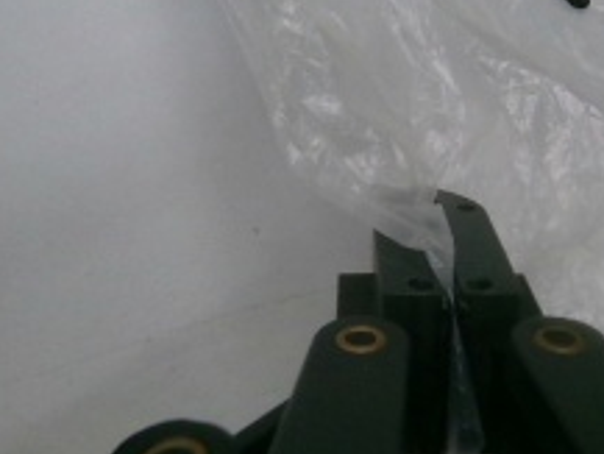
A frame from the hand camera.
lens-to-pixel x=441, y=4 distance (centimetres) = 14.2
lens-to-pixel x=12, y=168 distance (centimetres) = 12.4
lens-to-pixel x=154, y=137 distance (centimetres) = 12.6
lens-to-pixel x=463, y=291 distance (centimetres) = 7.8
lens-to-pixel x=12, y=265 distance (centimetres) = 11.3
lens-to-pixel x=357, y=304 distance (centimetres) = 8.7
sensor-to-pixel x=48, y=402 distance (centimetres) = 10.0
